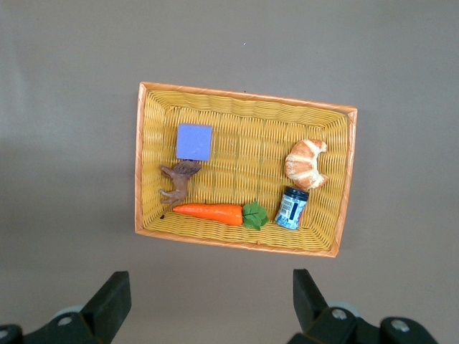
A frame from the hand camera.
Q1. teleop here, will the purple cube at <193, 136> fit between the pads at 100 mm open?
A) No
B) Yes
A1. B) Yes

